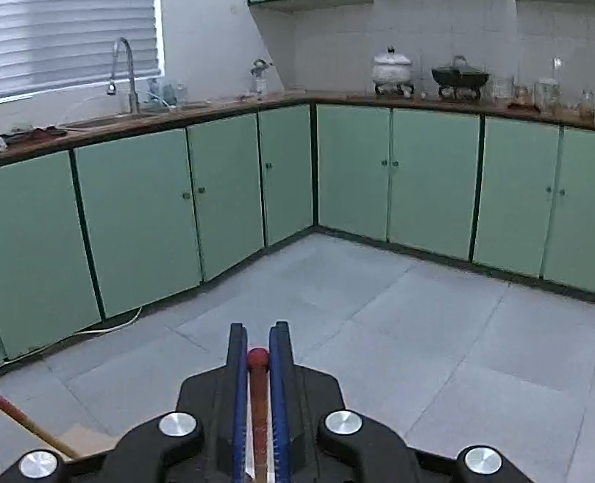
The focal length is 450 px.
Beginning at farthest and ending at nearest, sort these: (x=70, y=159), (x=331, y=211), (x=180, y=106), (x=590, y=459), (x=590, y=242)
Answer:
(x=331, y=211)
(x=180, y=106)
(x=590, y=242)
(x=70, y=159)
(x=590, y=459)

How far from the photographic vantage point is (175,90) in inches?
87.98

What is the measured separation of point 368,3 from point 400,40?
330mm

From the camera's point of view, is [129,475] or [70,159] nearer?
[129,475]

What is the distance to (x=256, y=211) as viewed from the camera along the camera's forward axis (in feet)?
7.283

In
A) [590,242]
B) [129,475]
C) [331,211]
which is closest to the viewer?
[129,475]

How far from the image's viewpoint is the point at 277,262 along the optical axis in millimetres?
2321

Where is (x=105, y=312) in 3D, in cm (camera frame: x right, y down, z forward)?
(-75.4, 29.0, 165.9)

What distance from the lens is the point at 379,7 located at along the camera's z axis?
2.509 metres

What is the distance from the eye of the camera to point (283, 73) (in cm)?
296.4

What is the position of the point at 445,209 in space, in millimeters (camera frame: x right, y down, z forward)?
(725, -152, 2126)

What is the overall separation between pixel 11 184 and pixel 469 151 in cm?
187.4

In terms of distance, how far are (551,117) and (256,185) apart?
1.419 metres

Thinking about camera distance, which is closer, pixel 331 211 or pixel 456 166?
pixel 456 166

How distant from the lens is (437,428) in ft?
3.945

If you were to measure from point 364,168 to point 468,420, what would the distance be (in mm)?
1471

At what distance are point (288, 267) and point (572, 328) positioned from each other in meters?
1.378

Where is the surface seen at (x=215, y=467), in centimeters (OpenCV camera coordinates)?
(-1.3, 3.9, 7.0)

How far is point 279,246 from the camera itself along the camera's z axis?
2.509m

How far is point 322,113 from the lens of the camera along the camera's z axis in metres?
2.400

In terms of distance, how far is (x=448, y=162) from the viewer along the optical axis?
2.031 meters

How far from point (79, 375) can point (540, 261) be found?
1.981 m

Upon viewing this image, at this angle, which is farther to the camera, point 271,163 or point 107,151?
point 271,163
